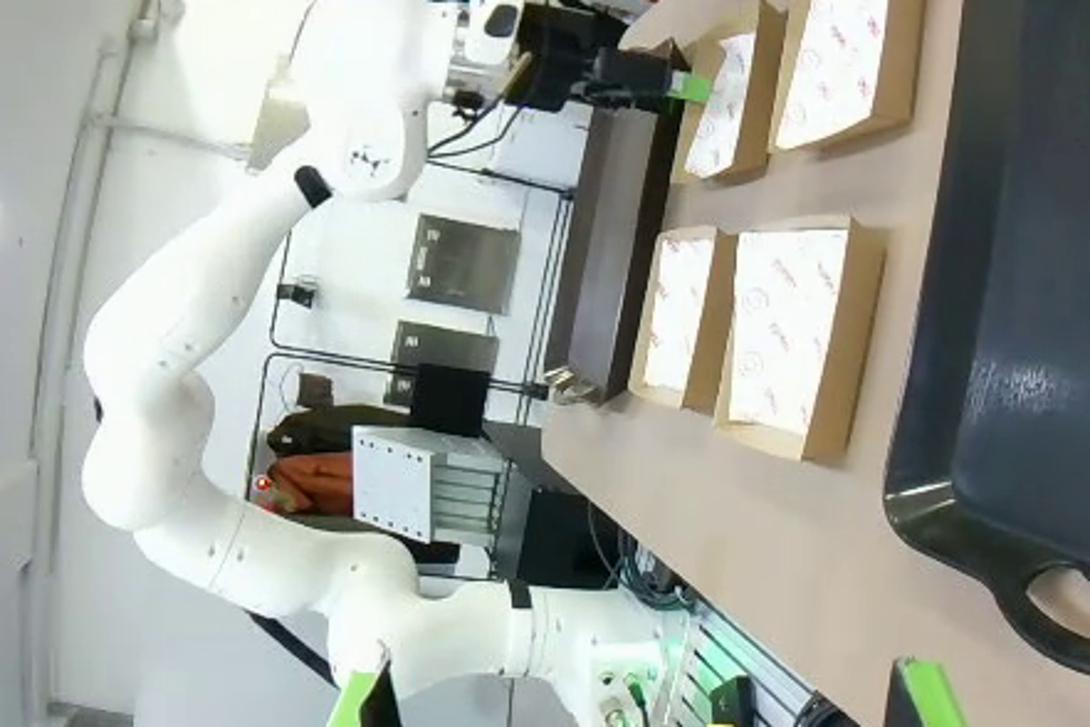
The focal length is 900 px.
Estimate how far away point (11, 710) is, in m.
3.438
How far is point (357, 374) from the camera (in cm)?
425.2
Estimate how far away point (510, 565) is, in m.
1.923
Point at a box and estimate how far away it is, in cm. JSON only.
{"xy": [804, 293], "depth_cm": 53.8}
